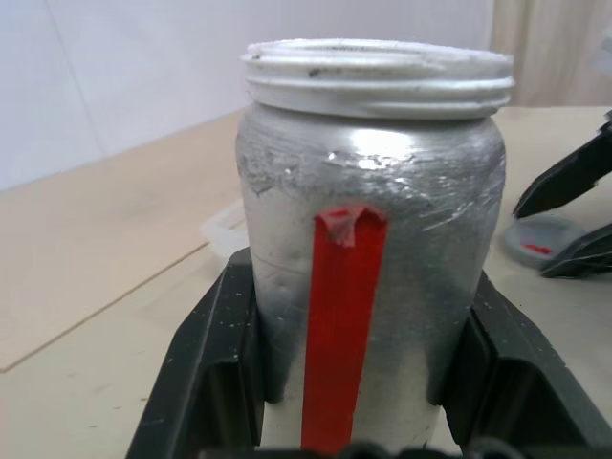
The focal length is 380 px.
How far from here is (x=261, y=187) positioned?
5.9cm

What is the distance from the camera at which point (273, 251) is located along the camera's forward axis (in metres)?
0.06

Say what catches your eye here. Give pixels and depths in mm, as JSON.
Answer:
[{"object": "red strip", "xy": [339, 325], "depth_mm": 58}]

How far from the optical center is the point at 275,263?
6.1cm

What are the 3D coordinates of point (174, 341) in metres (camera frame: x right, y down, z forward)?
(-0.022, 0.018, 0.062)

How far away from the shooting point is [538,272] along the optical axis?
0.23 metres

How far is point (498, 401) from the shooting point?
0.06 metres

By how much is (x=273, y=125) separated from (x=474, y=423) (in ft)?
0.20

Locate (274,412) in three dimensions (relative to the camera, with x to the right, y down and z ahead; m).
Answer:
(-0.006, 0.037, 0.075)

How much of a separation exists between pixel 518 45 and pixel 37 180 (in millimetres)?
995

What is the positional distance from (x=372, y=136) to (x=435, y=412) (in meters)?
0.06

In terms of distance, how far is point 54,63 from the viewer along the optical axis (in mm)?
524

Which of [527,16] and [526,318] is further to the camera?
[527,16]

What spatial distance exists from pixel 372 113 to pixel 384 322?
0.104ft

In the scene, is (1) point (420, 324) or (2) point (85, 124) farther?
(2) point (85, 124)

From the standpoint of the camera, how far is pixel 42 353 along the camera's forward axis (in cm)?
22.0

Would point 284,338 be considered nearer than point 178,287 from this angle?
Yes

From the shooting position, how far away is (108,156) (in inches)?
24.12
